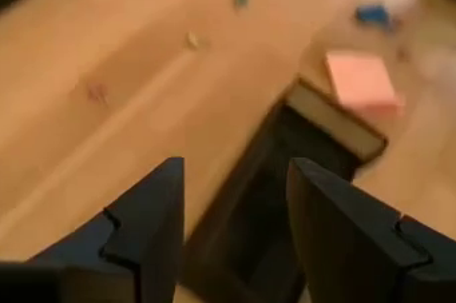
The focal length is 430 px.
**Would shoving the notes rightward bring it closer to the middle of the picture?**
No.

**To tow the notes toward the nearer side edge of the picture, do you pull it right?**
Yes.

